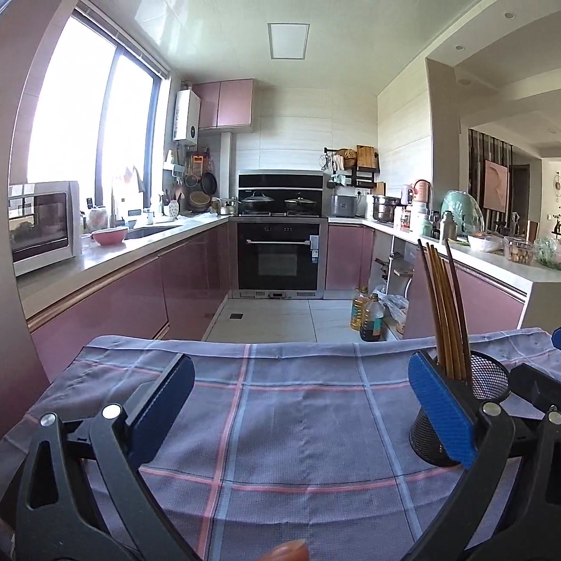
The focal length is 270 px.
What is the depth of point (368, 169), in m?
2.735
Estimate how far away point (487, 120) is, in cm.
233.1
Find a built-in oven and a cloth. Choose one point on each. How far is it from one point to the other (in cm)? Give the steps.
Built-in oven: pixel (280, 254), depth ≈ 245.6 cm
Cloth: pixel (288, 441), depth ≈ 23.9 cm
Gap in the image plane ≈ 43.4 cm
Depth gap = 245.6 - 23.9 = 221.7 cm
Distance = sqrt(gap in the image plane^2 + depth gap^2) = sqrt(43.4^2 + 221.7^2) = 225.9 cm
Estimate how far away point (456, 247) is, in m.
1.054
